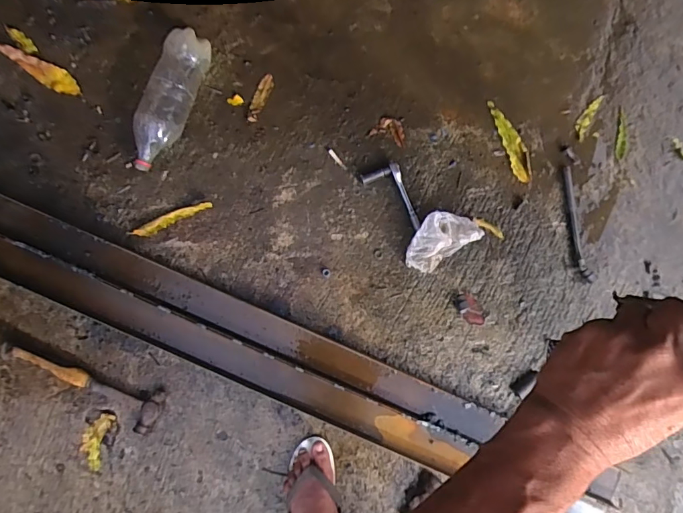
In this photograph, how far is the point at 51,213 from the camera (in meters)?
0.86

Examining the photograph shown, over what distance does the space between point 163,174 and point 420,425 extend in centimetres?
72.6

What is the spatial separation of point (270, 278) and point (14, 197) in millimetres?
508

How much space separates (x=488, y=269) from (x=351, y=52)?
55.0 cm

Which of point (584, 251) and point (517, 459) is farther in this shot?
point (584, 251)

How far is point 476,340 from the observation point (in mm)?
929

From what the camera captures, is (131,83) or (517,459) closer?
(517,459)

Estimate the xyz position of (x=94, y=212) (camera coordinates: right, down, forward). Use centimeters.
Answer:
(-49.2, -8.8, 88.5)

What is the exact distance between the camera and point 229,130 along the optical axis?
2.990 ft

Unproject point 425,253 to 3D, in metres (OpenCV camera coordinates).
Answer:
(0.170, -0.006, 0.899)

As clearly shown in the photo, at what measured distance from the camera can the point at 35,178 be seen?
0.86 meters

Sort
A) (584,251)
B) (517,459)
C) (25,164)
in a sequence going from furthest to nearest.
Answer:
(584,251) → (25,164) → (517,459)

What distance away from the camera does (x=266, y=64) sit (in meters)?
0.93

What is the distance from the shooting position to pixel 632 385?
0.870 ft

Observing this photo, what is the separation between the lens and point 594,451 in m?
0.28

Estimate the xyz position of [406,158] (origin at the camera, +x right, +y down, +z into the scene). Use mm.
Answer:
(138, -210, 947)

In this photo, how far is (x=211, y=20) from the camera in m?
0.91

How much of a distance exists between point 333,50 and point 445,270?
528mm

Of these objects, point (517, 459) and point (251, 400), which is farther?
point (251, 400)

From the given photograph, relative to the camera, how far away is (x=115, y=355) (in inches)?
34.90

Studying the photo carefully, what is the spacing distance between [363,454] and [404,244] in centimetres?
43.7

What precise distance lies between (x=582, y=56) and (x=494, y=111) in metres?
0.24

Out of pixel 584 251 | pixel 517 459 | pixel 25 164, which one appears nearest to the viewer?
pixel 517 459
